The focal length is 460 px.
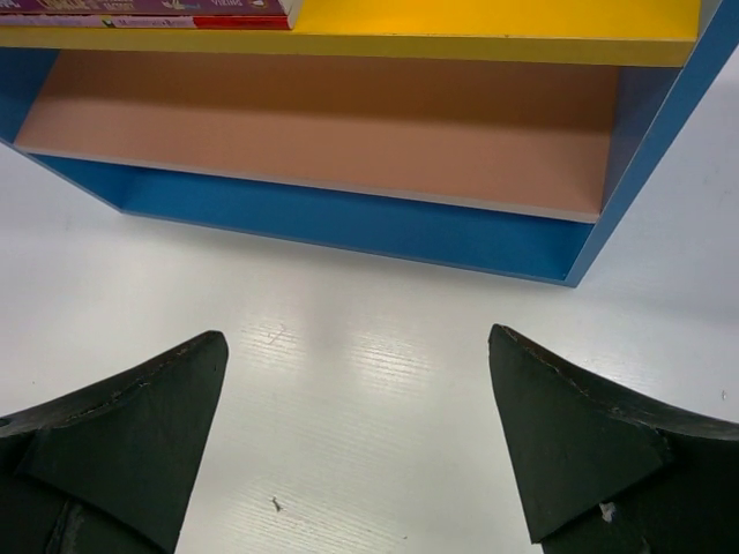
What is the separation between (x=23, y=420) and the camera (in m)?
0.08

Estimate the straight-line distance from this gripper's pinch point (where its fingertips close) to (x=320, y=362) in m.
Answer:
0.28

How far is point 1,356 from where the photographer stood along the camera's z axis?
0.51 m

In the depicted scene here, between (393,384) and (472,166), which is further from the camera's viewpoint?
(393,384)

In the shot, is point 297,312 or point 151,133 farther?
point 297,312

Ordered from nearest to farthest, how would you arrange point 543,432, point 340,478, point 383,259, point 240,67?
point 543,432 < point 240,67 < point 340,478 < point 383,259

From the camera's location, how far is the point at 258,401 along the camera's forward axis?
42.7 centimetres

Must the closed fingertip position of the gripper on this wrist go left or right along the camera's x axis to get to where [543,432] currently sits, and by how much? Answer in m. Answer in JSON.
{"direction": "right", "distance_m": 0.043}

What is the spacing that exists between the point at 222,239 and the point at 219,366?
0.37 m

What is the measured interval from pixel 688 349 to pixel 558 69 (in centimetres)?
23.9

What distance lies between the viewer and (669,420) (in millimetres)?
70

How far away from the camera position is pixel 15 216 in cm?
57.3

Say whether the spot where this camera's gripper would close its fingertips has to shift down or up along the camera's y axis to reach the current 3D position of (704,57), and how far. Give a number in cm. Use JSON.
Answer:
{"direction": "up", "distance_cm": 9.3}

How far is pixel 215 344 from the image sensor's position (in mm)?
139

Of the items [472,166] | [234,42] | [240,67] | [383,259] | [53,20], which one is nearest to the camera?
[234,42]

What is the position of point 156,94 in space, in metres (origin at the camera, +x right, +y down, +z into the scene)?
(-0.180, -0.156, 0.378)

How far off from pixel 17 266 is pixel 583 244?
0.62 metres

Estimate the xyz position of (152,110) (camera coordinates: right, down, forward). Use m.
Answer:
(-0.181, -0.141, 0.374)

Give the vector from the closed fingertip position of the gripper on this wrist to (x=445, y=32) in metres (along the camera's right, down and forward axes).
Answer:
(0.033, -0.111, 0.019)

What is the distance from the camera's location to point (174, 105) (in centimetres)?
36.9

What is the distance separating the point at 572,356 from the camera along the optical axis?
1.233 feet

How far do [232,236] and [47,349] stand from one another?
0.24 meters

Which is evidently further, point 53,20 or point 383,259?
point 383,259

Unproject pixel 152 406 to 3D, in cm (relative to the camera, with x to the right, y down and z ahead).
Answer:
(-4.8, 2.8, 10.0)

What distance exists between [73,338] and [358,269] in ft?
1.07

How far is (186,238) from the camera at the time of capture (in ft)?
1.65

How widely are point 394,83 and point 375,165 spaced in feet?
0.22
